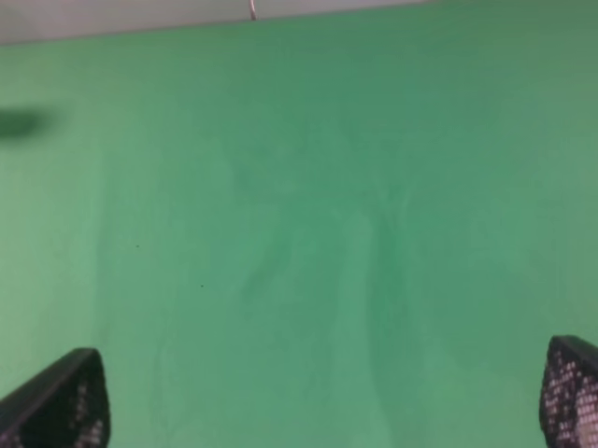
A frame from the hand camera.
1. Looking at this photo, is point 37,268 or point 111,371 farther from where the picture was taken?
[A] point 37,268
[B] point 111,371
A
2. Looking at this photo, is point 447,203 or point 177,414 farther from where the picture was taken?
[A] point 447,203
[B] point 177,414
A
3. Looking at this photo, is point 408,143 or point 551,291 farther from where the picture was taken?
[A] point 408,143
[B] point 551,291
A
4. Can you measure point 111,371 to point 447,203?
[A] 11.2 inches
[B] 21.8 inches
A
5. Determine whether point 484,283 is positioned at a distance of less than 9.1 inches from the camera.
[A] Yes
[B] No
B
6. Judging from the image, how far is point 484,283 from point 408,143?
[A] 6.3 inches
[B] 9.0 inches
A
